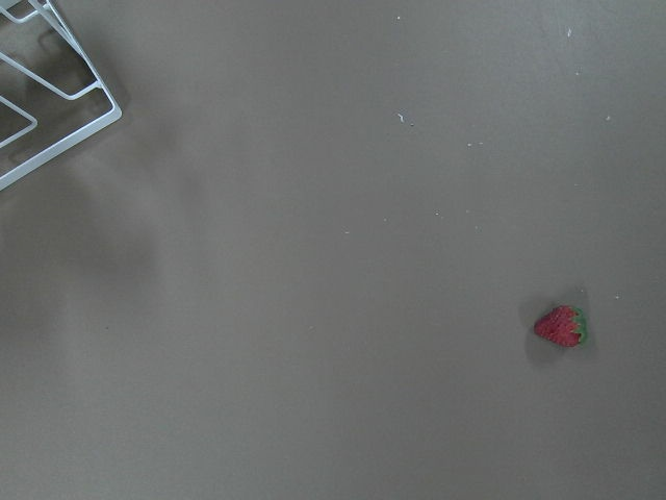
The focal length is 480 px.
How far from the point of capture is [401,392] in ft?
1.25

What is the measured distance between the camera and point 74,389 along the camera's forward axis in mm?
368

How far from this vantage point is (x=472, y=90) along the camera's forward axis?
1.322ft

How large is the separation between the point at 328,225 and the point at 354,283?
0.167 ft

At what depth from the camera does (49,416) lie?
1.200 feet

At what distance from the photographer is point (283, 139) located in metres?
0.39

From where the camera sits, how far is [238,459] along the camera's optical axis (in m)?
0.37

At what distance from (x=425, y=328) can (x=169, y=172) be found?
0.24 m

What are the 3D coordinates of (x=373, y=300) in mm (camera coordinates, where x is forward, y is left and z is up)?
(384, -31, -38)

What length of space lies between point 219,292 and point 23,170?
17.8cm

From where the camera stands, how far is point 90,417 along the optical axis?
367 millimetres

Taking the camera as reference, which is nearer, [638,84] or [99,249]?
[99,249]

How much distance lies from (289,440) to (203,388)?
7.8cm

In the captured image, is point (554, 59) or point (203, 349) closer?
point (203, 349)

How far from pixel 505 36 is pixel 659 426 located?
1.124ft

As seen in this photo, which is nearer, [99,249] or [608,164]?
[99,249]

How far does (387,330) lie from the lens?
38.3 centimetres

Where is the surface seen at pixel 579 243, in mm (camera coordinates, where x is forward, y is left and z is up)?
(396, -201, 8)

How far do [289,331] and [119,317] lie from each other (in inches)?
5.20

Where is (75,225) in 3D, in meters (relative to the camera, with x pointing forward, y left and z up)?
(0.379, 0.202, 0.021)

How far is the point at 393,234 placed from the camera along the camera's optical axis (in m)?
0.39
